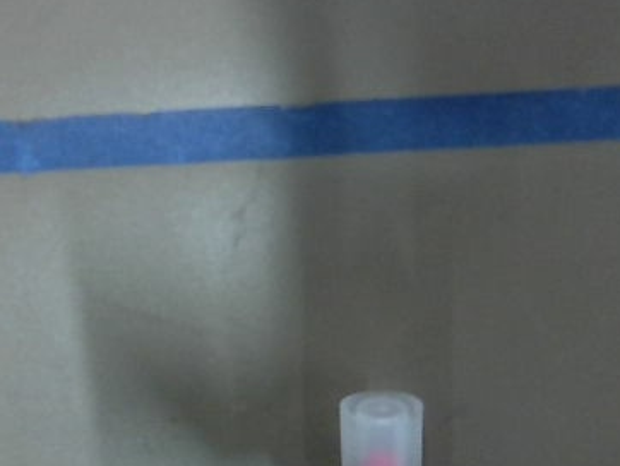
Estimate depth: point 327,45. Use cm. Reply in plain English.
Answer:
Seen from the camera, point 327,45 lies at a depth of 15.6 cm.
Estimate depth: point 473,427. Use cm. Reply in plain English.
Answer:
Seen from the camera, point 473,427 lies at a depth of 16.9 cm.
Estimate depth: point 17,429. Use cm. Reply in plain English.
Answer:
Seen from the camera, point 17,429 lies at a depth of 17.4 cm.
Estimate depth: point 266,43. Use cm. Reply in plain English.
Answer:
Seen from the camera, point 266,43 lies at a depth of 15.7 cm.
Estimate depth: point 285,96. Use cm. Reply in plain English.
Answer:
Seen from the camera, point 285,96 lies at a depth of 15.8 cm.
